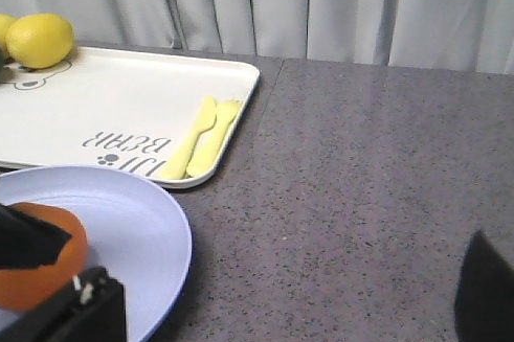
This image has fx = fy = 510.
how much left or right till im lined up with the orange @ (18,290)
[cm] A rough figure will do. Left 16 cm.
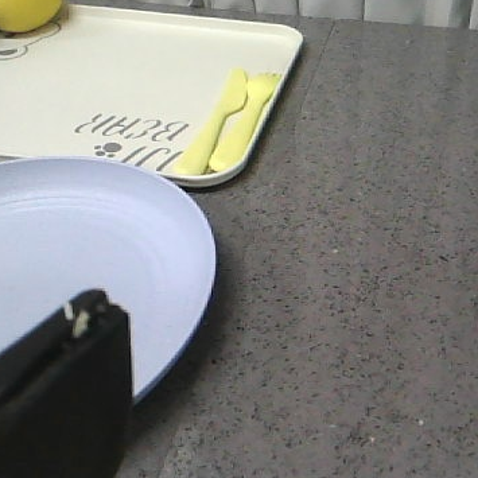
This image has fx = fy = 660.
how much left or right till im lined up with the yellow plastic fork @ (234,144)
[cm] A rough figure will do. Left 7 cm.
